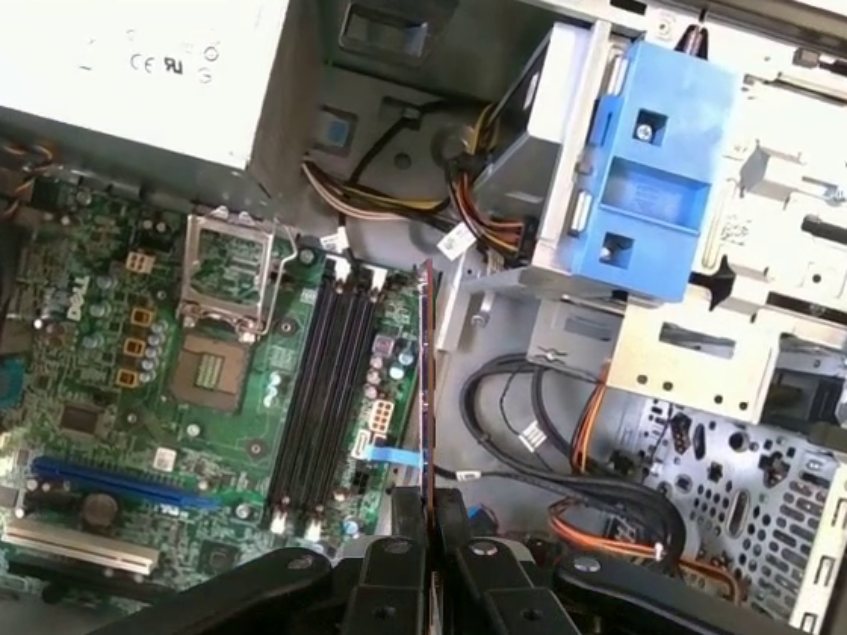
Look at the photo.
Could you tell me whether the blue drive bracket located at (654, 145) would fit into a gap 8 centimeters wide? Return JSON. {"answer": true}
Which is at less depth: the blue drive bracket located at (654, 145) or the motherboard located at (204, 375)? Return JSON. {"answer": "blue drive bracket"}
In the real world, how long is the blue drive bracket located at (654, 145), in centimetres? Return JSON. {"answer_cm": 8.2}
